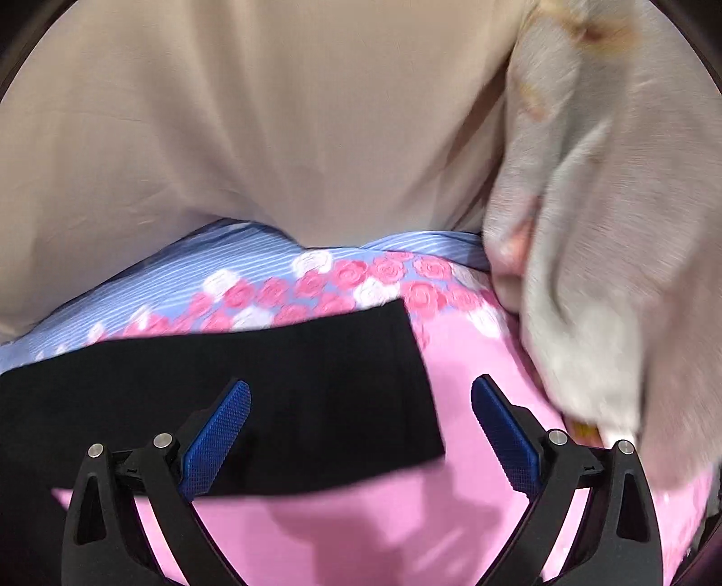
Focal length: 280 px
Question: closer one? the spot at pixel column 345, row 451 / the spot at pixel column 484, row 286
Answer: Closer: the spot at pixel column 345, row 451

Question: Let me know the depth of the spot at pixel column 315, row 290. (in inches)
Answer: The camera is 9.2 inches from the spot at pixel column 315, row 290.

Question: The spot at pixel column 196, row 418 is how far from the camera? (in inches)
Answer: About 3.1 inches from the camera.

